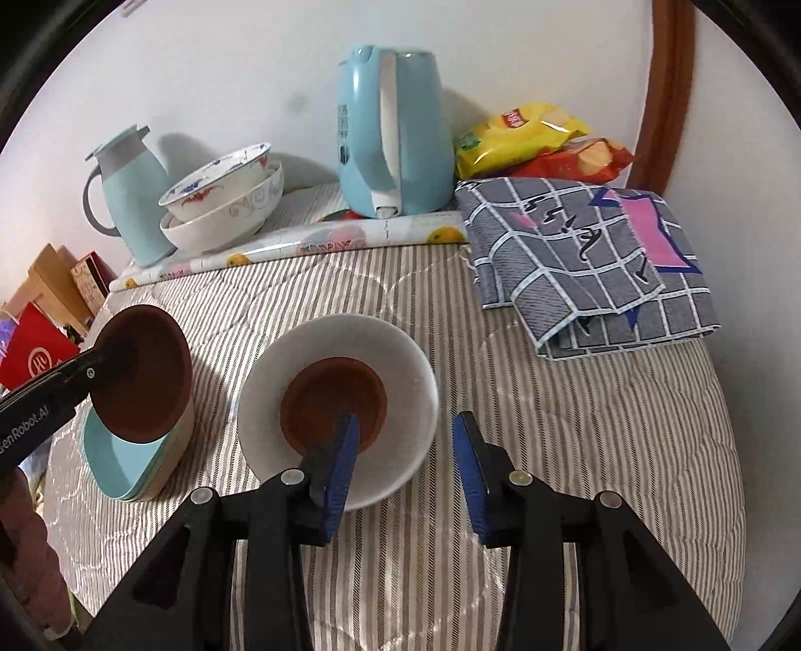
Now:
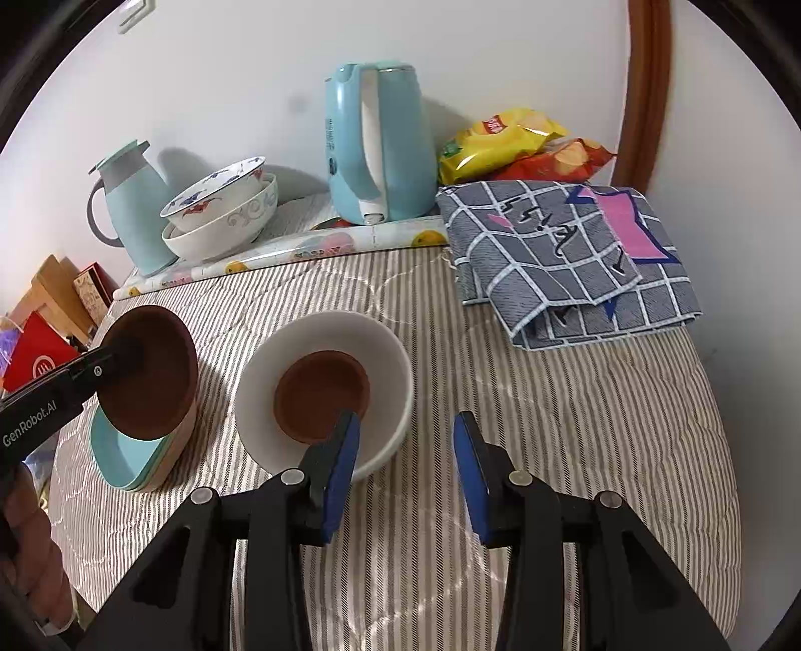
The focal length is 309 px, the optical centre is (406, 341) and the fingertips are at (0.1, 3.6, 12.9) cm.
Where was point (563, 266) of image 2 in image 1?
[588, 272]
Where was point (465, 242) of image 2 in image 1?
[487, 241]
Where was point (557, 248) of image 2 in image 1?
[581, 252]
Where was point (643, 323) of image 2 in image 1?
[664, 334]
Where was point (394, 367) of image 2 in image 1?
[412, 377]
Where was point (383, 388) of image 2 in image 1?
[400, 399]
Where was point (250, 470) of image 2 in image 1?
[253, 482]
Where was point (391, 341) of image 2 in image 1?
[409, 348]
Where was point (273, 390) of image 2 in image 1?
[279, 399]
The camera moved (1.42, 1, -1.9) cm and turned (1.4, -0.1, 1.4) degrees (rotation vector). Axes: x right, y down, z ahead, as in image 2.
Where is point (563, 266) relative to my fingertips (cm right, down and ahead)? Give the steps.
In image 1: (588, 272)
Lens distortion: too large to triangulate
Depth ≈ 25.6 cm
Right of the camera ≈ 14.7 cm
Down from the camera ≈ -7.0 cm
From the fingertips = (right, down, depth) - fingertips = (14.7, -7.0, 25.6) - (0.1, 3.6, 12.9) = (14.6, -10.6, 12.7) cm
Between the fingers? no
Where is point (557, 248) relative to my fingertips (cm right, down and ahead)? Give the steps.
In image 1: (581, 252)
Lens distortion: too large to triangulate
Depth ≈ 26.7 cm
Right of the camera ≈ 14.7 cm
Down from the camera ≈ -9.1 cm
From the fingertips = (right, down, depth) - fingertips = (14.7, -9.1, 26.7) - (0.1, 3.6, 12.9) = (14.6, -12.7, 13.8) cm
Between the fingers? no
